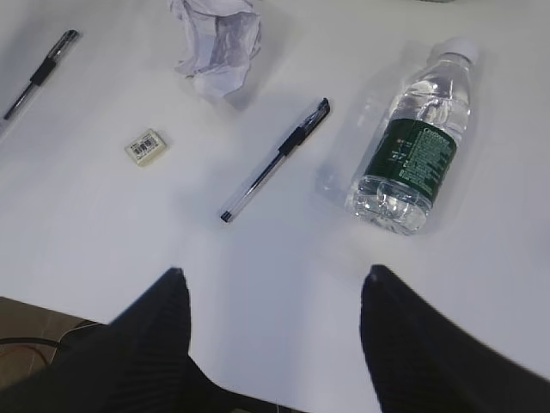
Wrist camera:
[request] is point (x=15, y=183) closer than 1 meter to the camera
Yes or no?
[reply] Yes
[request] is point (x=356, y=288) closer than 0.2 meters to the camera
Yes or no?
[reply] No
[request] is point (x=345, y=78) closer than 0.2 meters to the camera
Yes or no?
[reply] No
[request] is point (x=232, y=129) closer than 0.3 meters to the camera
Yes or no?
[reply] No
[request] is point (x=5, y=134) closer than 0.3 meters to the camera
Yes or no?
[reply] No
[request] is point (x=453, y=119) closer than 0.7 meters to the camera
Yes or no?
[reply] Yes
